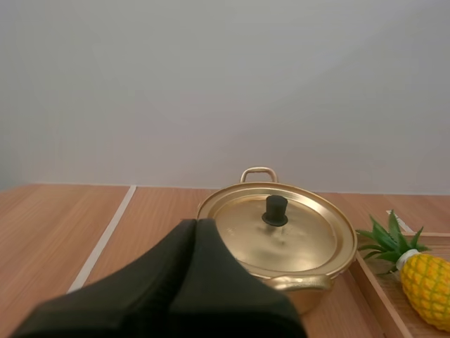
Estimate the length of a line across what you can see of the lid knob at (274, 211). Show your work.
Actual span ≈ 3.2 cm
Endpoints: (274, 195), (274, 225)
Span in the image = 225 - 195 = 30 px
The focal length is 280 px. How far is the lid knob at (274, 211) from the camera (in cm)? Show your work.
Distance from the camera = focal length × actual span / span in the image = 280 × 3.2 / 30 = 29.9 cm
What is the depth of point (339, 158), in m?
0.490
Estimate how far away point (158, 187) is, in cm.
50.2
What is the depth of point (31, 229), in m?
0.372
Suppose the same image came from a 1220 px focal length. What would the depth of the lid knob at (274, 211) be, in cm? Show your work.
Distance from the camera = focal length × actual span / span in the image = 1220 × 3.2 / 30 = 130.1 cm
